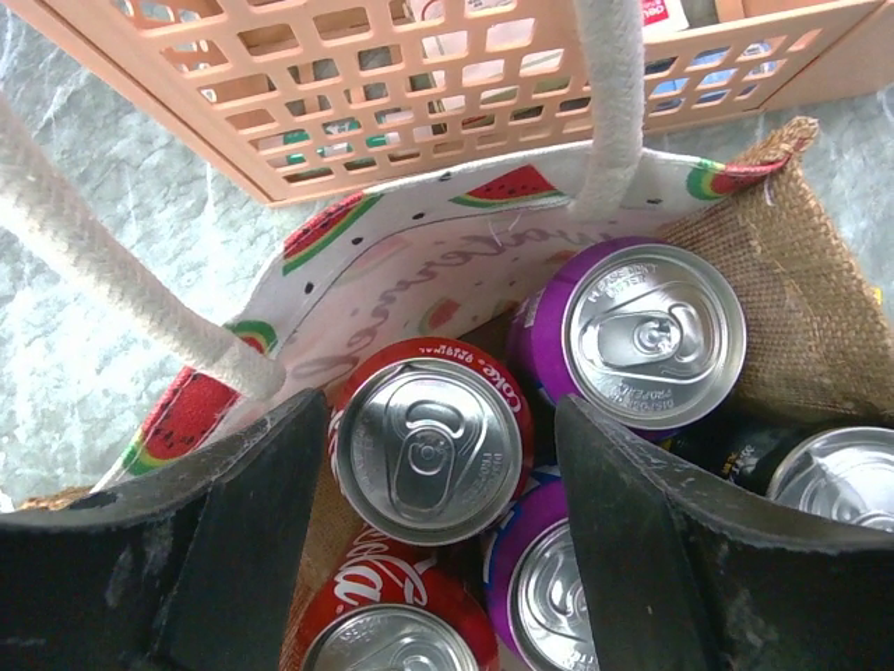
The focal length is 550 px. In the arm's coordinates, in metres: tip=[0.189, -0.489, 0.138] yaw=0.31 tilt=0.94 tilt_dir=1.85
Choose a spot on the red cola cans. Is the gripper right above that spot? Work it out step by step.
Red cola cans: pixel (430, 450)
Spot straight below the gripper: (449, 406)
Gap right in the picture ≈ -0.005 m
Gap up in the picture ≈ -0.012 m
Picture right, in the arm's axes = (cos(yaw), sin(yaw)) = (cos(0.31), sin(0.31)) = (0.952, 0.305)
Picture up, in the arm's axes = (-sin(yaw), cos(yaw)) = (-0.305, 0.952)
Move = gap right * picture right + gap up * picture up = -0.005 * (0.952, 0.305) + (-0.012) * (-0.305, 0.952) = (-0.001, -0.013) m
New position = tip + move = (0.189, -0.489) + (-0.001, -0.013) = (0.188, -0.502) m
Length of the move = sqrt((-0.001)^2 + (-0.013)^2) = 0.013 m
Lined up (within 0.02 m)? 0.013 < 0.02, so yes
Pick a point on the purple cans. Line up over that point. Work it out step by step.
Purple cans: pixel (643, 336)
Spot straight below the gripper: (449, 406)
Gap right in the picture ≈ 0.056 m
Gap up in the picture ≈ 0.020 m
Picture right, in the arm's axes = (cos(yaw), sin(yaw)) = (cos(0.31), sin(0.31)) = (0.952, 0.305)
Picture up, in the arm's axes = (-sin(yaw), cos(yaw)) = (-0.305, 0.952)
Move = gap right * picture right + gap up * picture up = 0.056 * (0.952, 0.305) + 0.020 * (-0.305, 0.952) = (0.047, 0.036) m
New position = tip + move = (0.189, -0.489) + (0.047, 0.036) = (0.236, -0.453) m
Length of the move = sqrt(0.047^2 + 0.036^2) = 0.059 m
Already lined up (within 0.02 m)? 0.059 >= 0.02, so no
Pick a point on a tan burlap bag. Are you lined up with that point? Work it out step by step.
Tan burlap bag: pixel (782, 280)
Spot straight below the gripper: (449, 406)
Gap right in the picture ≈ 0.089 m
Gap up in the picture ≈ 0.035 m
Picture right, in the arm's axes = (cos(yaw), sin(yaw)) = (cos(0.31), sin(0.31)) = (0.952, 0.305)
Picture up, in the arm's axes = (-sin(yaw), cos(yaw)) = (-0.305, 0.952)
Move = gap right * picture right + gap up * picture up = 0.089 * (0.952, 0.305) + 0.035 * (-0.305, 0.952) = (0.074, 0.060) m
New position = tip + move = (0.189, -0.489) + (0.074, 0.060) = (0.263, -0.429) m
Length of the move = sqrt(0.074^2 + 0.060^2) = 0.095 m
Lined up (within 0.02 m)? 0.095 >= 0.02, so no
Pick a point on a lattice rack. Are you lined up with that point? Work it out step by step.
Lattice rack: pixel (419, 84)
Spot straight below the gripper: (449, 406)
Gap right in the picture ≈ -0.010 m
Gap up in the picture ≈ 0.114 m
Picture right, in the arm's axes = (cos(yaw), sin(yaw)) = (cos(0.31), sin(0.31)) = (0.952, 0.305)
Picture up, in the arm's axes = (-sin(yaw), cos(yaw)) = (-0.305, 0.952)
Move = gap right * picture right + gap up * picture up = -0.010 * (0.952, 0.305) + 0.114 * (-0.305, 0.952) = (-0.044, 0.105) m
New position = tip + move = (0.189, -0.489) + (-0.044, 0.105) = (0.145, -0.384) m
Length of the move = sqrt((-0.044)^2 + 0.105^2) = 0.114 m
Lined up (within 0.02 m)? 0.114 >= 0.02, so no
